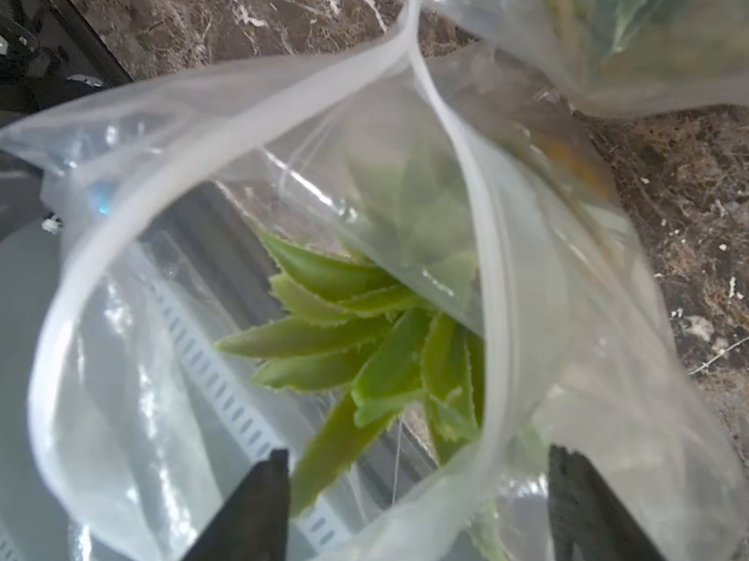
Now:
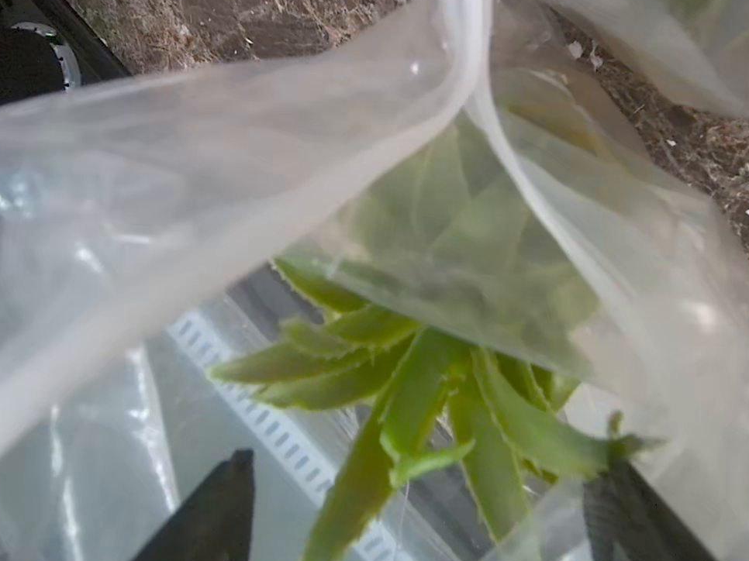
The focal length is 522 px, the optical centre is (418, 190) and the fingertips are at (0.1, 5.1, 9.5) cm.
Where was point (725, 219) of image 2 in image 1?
[699, 254]
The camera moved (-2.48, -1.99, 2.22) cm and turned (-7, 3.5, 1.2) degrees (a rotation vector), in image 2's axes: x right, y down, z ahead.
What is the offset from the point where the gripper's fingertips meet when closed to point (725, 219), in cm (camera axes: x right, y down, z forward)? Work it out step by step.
Same point in image 1: (699, 254)
Lens distortion: small
Corrected for the turn = (699, 254) rotated by (7, -3.5, -1.2) degrees = (658, 184)
Shift in x = 658 - 725 = -67 px
Pixels from centre = 658 - 418 = 240 px
Depth = (focal length * move right - pixels from centre * move ahead) / shift = (522 * (-2.48) - 240 * 2.22) / (-67) = (-1294.56 - 532.8) / (-67) = -1827.36 / (-67) = 27.3 cm
Right of the camera = (x - centre x) * depth / focal length = (725 - 418) * 27.3 / 522 = 16.1 cm
Down from the camera = (y - centre y) * depth / focal length = (219 - 190) * 27.3 / 522 = 1.5 cm
From the fingertips = (right, down, depth) - fingertips = (16.1, 1.5, 27.3) - (0.1, 5.1, 9.5) = (16.0, -3.6, 17.8) cm
Between the fingers? no
